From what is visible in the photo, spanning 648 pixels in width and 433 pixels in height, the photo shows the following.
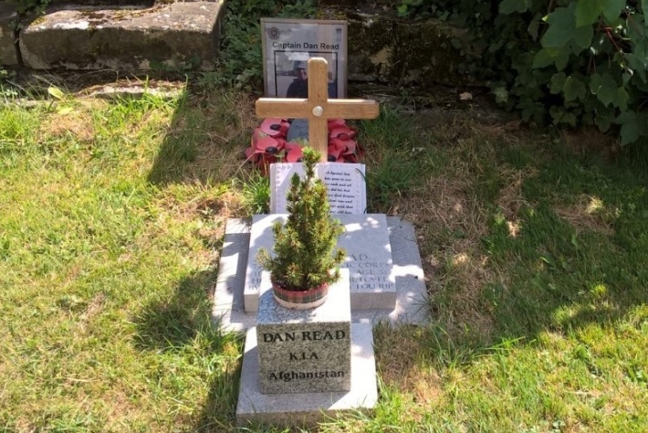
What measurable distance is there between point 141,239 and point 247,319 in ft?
2.76

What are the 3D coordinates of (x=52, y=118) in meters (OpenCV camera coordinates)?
(-1.75, -0.63, 4.29)

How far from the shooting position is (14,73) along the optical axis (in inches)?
183

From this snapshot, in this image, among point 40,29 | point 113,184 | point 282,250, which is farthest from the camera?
point 40,29

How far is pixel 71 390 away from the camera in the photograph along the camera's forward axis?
2.72 metres

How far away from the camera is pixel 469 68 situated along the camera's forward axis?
4.37 meters

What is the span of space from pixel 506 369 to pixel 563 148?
5.94 ft

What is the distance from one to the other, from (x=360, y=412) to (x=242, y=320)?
29.8 inches

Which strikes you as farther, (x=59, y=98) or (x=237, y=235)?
(x=59, y=98)

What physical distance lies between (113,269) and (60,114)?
60.3 inches

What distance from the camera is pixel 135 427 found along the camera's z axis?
2.57 metres

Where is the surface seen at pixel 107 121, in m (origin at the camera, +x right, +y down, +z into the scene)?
(-1.39, -0.61, 4.26)

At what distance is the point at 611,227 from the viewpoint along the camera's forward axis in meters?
3.49

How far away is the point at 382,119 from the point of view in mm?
4228

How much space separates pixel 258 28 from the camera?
491 centimetres

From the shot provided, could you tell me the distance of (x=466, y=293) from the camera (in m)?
3.14

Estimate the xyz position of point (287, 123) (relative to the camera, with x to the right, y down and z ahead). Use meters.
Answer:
(-0.23, -0.58, 4.12)

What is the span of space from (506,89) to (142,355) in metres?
2.85

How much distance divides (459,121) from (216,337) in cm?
226

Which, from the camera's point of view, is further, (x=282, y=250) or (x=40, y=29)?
(x=40, y=29)

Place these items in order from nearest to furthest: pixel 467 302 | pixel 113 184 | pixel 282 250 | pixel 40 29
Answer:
pixel 282 250
pixel 467 302
pixel 113 184
pixel 40 29

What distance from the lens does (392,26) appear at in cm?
434

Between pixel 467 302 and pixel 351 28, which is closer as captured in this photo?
pixel 467 302
